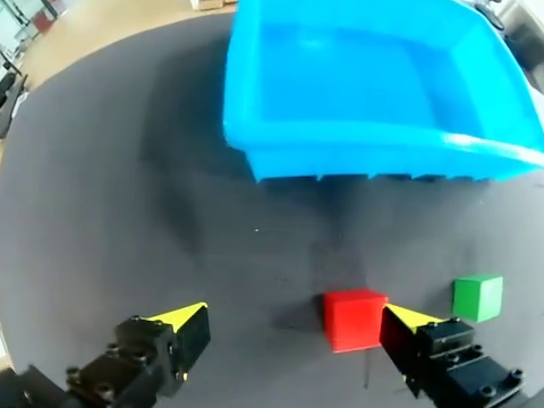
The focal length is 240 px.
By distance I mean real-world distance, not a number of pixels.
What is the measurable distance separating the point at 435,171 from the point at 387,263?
70mm

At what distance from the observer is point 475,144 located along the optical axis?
75 mm

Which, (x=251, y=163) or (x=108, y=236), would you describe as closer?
(x=251, y=163)

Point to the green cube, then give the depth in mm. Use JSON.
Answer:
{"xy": [478, 296], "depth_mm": 105}

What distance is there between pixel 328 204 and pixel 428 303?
0.102m

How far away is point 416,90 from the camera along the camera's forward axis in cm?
15.8

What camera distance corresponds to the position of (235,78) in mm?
83

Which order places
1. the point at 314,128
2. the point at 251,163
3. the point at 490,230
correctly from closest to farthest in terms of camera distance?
1. the point at 314,128
2. the point at 251,163
3. the point at 490,230

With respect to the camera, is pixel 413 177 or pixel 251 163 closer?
pixel 251 163

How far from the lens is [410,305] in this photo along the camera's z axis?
13.0cm

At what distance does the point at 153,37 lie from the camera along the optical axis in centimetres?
18.6

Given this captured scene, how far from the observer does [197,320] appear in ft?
0.311

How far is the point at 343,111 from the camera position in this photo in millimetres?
153

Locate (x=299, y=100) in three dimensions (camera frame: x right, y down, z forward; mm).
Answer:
(18, -73, 156)

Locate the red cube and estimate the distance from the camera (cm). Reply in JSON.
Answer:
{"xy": [353, 320], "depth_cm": 10.6}

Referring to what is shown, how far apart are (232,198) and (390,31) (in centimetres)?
21.3

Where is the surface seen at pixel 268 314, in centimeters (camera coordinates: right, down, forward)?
(-0.3, 6.7, 13.4)

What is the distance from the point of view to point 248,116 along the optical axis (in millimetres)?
79

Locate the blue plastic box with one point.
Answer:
[374,153]

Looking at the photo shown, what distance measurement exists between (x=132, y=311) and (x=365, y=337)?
0.152m
